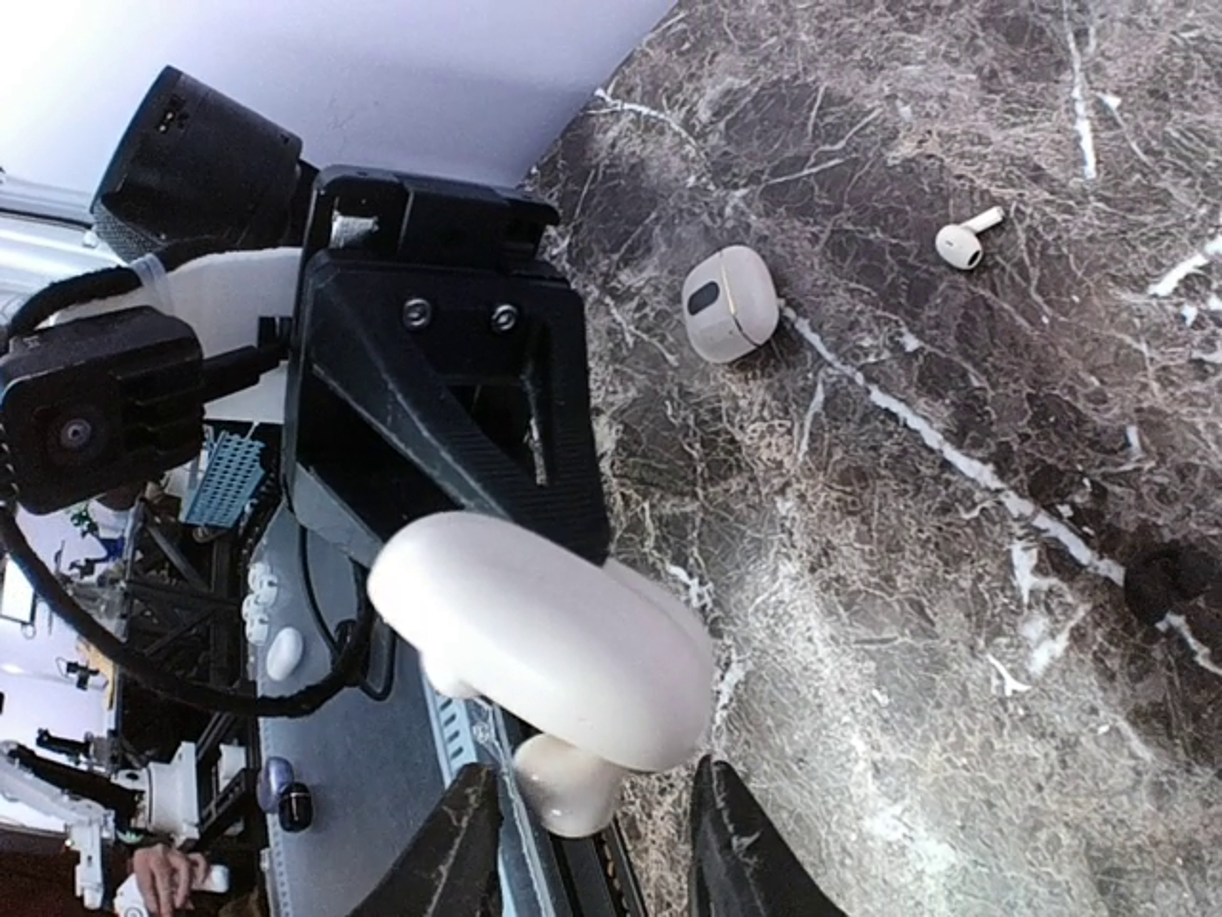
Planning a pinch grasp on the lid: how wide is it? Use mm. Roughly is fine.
23 mm
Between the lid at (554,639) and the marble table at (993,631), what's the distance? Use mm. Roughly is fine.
171 mm
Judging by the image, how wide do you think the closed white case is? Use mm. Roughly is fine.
43 mm
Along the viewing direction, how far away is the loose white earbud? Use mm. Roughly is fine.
209 mm
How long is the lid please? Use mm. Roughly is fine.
50 mm
